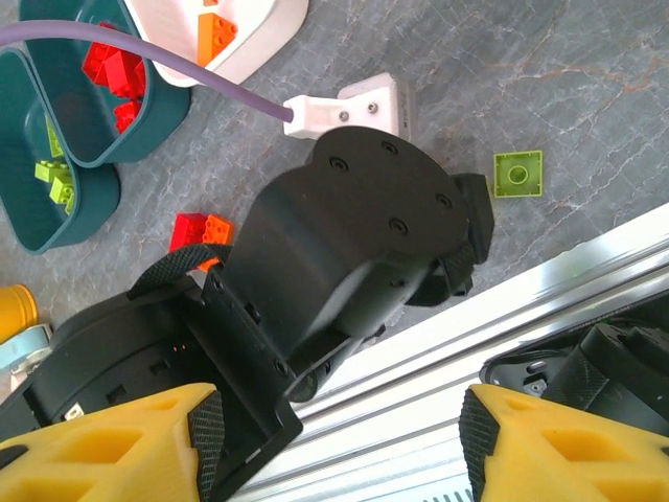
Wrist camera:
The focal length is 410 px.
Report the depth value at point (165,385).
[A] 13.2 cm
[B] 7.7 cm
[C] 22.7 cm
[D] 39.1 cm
[A] 13.2 cm
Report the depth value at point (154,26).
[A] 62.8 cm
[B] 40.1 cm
[B] 40.1 cm
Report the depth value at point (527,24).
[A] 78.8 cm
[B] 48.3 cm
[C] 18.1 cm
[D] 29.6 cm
[D] 29.6 cm
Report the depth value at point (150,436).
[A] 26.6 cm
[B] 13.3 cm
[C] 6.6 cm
[C] 6.6 cm
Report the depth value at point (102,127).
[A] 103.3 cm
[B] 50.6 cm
[B] 50.6 cm
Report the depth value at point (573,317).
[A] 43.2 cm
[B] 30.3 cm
[B] 30.3 cm
